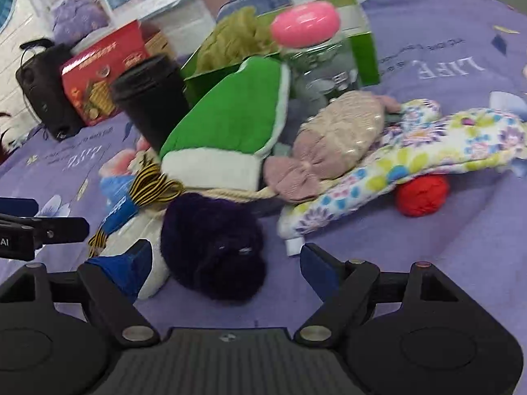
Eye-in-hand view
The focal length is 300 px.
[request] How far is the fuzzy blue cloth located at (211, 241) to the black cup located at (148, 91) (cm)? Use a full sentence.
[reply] Between the fuzzy blue cloth located at (211, 241) and the black cup located at (148, 91), the distance is 18.9 centimetres.
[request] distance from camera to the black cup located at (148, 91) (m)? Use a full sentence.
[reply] Relative to the camera, the black cup located at (148, 91) sits at a depth of 0.304 metres.
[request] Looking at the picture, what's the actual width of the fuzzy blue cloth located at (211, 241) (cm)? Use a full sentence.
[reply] Edge to edge, the fuzzy blue cloth located at (211, 241) spans 7.1 centimetres.
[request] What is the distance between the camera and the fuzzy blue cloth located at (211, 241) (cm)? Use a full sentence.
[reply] From the viewpoint of this photo, the fuzzy blue cloth located at (211, 241) is 18.6 centimetres away.
